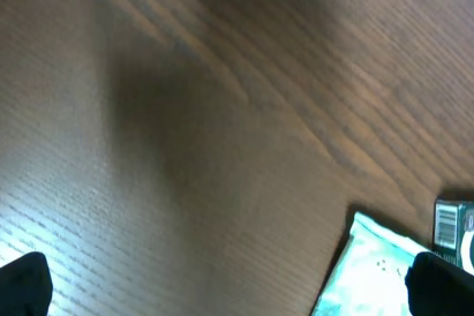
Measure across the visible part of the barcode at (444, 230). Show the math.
Actual size ≈ 3.0 cm
Edge pixels: (444, 245), (446, 205)
Size in pixels = √((446 − 444)² + (245 − 205)²) = 40 px
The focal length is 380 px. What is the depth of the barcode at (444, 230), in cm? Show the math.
Depth = focal length × actual size ÷ size in pixels = 380 × 3.0 ÷ 40 = 28.5 cm
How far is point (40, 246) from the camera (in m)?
0.212
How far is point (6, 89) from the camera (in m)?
0.207
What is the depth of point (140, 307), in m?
0.228
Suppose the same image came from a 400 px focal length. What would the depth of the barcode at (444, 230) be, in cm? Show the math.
Depth = focal length × actual size ÷ size in pixels = 400 × 3.0 ÷ 40 = 30.0 cm
